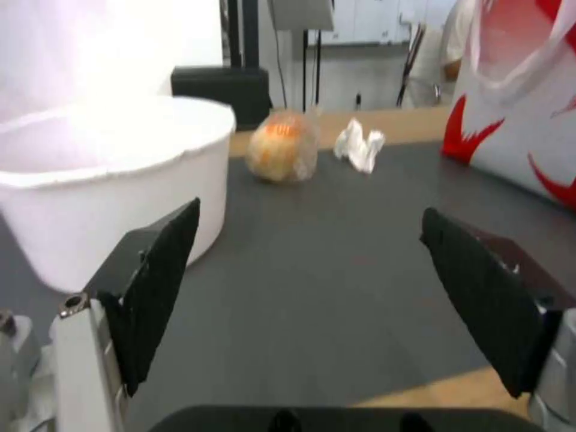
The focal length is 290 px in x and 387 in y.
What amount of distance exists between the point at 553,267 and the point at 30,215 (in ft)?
1.46

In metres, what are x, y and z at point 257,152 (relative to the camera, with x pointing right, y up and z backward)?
(-0.041, 0.067, -0.395)

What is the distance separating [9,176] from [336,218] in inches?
11.51

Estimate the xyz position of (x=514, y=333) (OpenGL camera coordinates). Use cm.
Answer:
(6.2, -2.4, -7.9)

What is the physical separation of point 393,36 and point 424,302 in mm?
3236

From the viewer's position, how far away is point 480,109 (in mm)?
429

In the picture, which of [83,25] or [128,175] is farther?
[83,25]

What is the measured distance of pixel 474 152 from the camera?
0.46 m

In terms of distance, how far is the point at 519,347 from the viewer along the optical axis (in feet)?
0.25

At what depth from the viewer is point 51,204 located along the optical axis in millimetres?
201

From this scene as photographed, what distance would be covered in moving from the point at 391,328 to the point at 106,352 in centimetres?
20.1

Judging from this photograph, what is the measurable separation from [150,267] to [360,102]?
3470 millimetres

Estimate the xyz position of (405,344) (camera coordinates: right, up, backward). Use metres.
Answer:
(0.087, -0.070, -0.213)

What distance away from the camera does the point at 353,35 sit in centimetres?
284.5

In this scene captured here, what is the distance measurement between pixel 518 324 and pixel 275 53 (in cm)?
307.2

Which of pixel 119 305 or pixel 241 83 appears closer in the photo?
pixel 119 305

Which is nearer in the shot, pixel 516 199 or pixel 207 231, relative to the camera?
pixel 207 231

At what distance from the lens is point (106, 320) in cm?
7.5

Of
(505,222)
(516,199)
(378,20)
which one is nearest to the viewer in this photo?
(505,222)

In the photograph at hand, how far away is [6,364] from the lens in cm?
6.7

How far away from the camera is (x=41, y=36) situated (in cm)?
62.2

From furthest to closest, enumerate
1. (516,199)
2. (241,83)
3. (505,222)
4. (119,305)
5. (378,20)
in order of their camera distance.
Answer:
(378,20) → (241,83) → (516,199) → (505,222) → (119,305)

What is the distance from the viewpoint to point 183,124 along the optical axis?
0.39m
